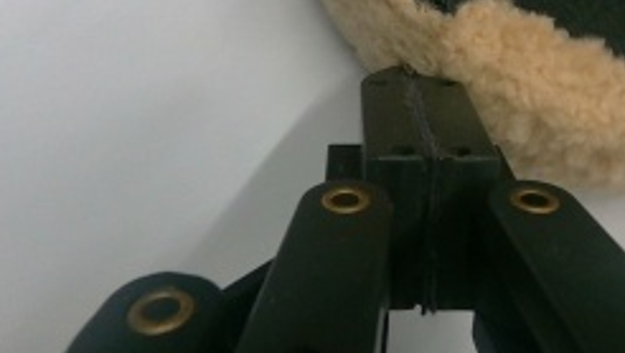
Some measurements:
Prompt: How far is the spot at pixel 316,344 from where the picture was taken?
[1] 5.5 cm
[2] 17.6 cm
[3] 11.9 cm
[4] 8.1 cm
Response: [1] 5.5 cm

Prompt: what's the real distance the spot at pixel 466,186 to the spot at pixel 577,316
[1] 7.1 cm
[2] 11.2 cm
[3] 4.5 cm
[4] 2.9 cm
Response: [4] 2.9 cm

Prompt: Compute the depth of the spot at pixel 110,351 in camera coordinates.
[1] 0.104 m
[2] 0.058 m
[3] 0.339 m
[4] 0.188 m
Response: [2] 0.058 m

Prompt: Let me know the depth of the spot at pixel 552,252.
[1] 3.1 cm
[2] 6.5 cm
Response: [2] 6.5 cm

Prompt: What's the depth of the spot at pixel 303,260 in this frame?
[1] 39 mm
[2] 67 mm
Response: [2] 67 mm

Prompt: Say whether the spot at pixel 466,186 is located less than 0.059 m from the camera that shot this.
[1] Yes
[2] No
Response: [2] No

